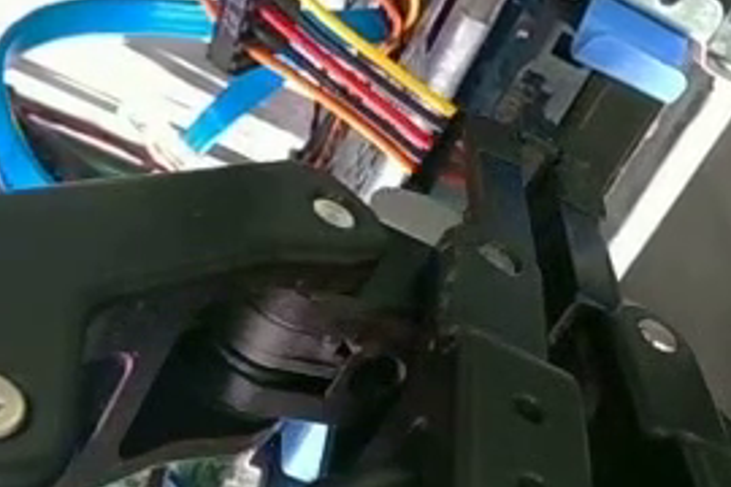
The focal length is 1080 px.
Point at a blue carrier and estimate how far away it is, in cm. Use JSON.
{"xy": [632, 44], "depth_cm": 15.2}
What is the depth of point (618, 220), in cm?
17.7
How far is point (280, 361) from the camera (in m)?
0.111
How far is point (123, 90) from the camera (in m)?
0.324
